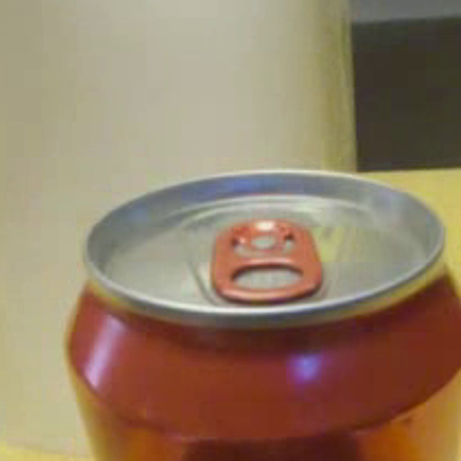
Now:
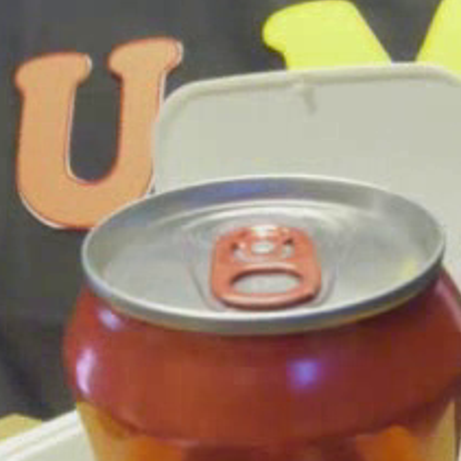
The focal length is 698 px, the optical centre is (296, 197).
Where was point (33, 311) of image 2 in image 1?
out of view
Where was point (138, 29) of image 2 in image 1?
out of view
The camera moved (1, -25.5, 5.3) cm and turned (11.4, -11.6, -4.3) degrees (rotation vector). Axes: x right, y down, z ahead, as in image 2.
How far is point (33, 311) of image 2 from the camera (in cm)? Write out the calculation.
In image 1: out of view, so can't triangulate
Depth by eye ~ 103.2 cm
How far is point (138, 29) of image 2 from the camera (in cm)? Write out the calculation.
In image 1: out of view, so can't triangulate
Depth by eye ~ 97.1 cm
